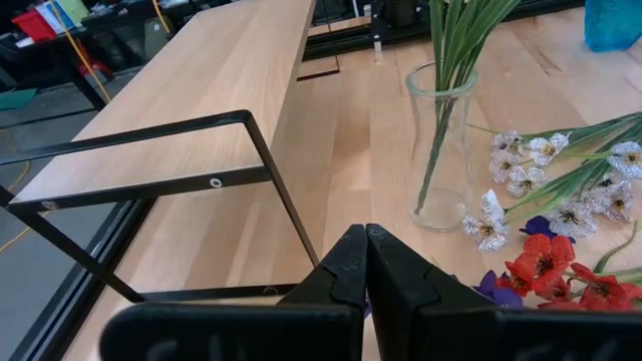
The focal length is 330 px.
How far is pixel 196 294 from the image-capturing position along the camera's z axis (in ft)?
1.040

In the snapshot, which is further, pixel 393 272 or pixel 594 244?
pixel 594 244

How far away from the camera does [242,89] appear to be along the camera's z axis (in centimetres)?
27.1

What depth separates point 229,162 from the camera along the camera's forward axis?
200mm

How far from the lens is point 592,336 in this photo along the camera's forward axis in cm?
3.4

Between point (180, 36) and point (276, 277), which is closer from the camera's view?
point (276, 277)

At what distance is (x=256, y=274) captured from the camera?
318mm

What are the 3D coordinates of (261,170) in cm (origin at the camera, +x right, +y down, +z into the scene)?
(-3.7, -0.8, 19.2)

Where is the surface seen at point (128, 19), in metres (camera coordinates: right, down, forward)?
(-1.011, -0.852, 1.665)

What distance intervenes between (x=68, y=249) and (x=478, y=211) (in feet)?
1.196

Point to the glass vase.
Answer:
(440,150)

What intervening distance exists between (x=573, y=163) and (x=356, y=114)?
0.262 m

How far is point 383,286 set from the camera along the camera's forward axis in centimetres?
7.7

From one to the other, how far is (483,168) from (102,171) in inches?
13.58

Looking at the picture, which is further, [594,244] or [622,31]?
[622,31]

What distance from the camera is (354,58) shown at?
592 millimetres

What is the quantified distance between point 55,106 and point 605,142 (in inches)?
162.66

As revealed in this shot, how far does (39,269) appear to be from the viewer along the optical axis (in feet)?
5.566
